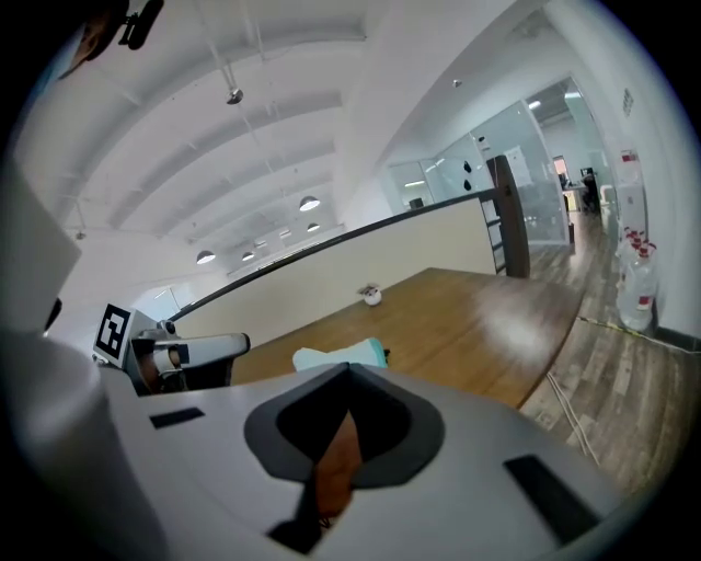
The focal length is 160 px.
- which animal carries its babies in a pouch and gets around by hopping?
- a kangaroo does, though only the females have the pouch.
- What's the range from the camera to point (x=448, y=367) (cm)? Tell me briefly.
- 22.8 centimeters or so.
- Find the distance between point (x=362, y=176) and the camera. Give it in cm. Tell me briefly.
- Depth: 320.5 centimeters.
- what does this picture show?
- it shows a wide-angle view past a grey and black gripper toward a wooden table with a couple of small items on it, in a white-walled office.
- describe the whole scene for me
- a grey and black gripper fills the bottom of a fisheye shot, with a wooden table, a pale teal item and a small potted plant or similar ornament beyond it. another device with a black and white square marker is on the left, and a low cream partition runs behind the table. the room has a white arched ceiling with hanging lamps, glass-walled rooms, a wood-look floor and some clear bottles with red tops by the right wall.
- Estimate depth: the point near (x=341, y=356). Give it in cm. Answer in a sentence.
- I'd estimate 32.0 centimeters.
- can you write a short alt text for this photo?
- fisheye view from a gripper over a wooden table in a bright office.
